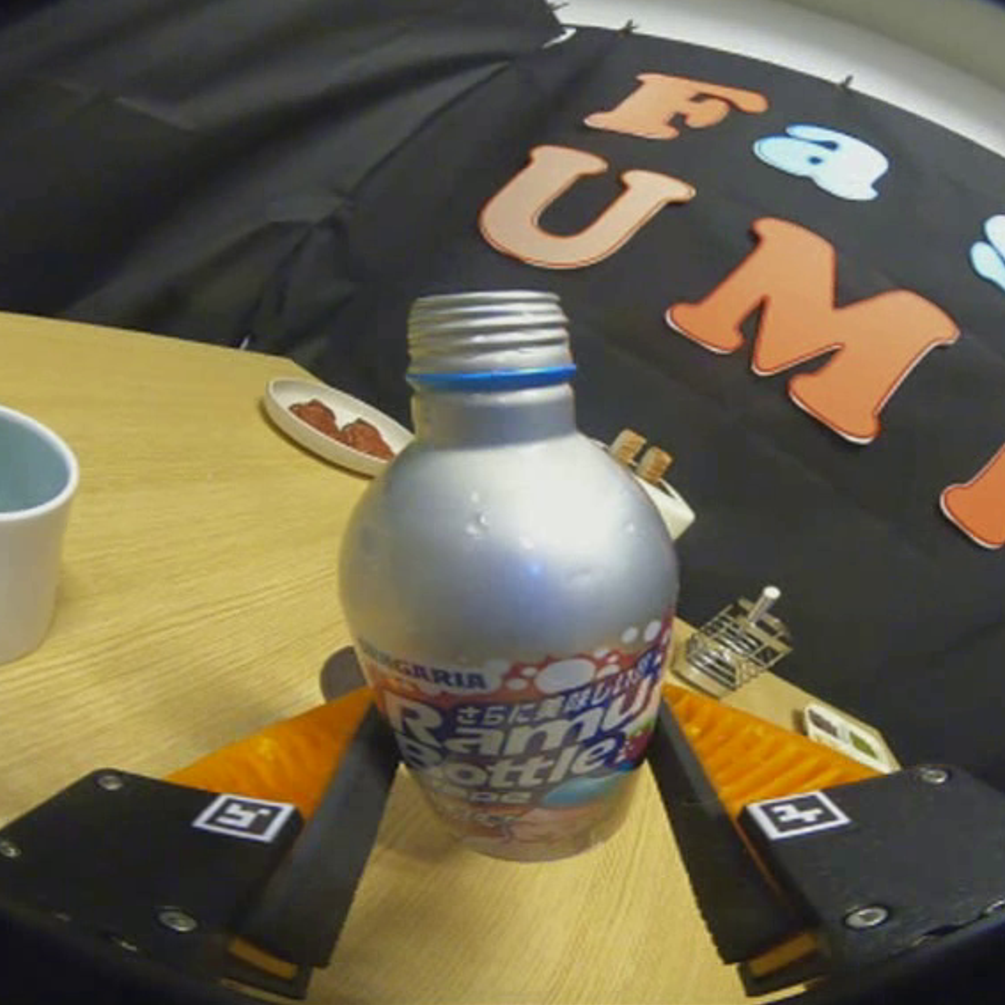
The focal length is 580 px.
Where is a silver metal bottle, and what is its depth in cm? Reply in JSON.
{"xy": [506, 573], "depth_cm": 9.1}
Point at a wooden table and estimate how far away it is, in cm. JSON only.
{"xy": [190, 573], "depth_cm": 27.4}
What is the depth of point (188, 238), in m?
0.702
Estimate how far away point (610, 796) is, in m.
0.124
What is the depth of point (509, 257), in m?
0.830
